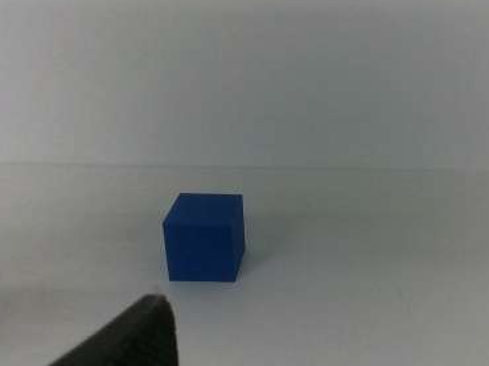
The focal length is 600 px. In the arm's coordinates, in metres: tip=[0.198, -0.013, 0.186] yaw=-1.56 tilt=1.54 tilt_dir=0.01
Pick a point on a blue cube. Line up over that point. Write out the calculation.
Blue cube: at (202, 237)
Going straight down, the gripper lands: below the picture
Error right in the picture ≈ -0.098 m
Error up in the picture ≈ 0.293 m
Picture right, in the arm's axes = (cos(yaw), sin(yaw)) = (cos(-1.56), sin(-1.56)) = (0.011, -1.000)
Picture up, in the arm's axes = (-sin(yaw), cos(yaw)) = (1.000, 0.011)
Move = error right · picture right + error up · picture up = -0.098 · (0.011, -1.000) + 0.293 · (1.000, 0.011) = (0.292, 0.101) m
Target = tip + move = (0.198, -0.013) + (0.292, 0.101) = (0.490, 0.088) m
Length of the move = √(0.292² + 0.101²) = 0.309 m
Lined up before the move (within 0.02 m)? 0.309 ≥ 0.02, so no
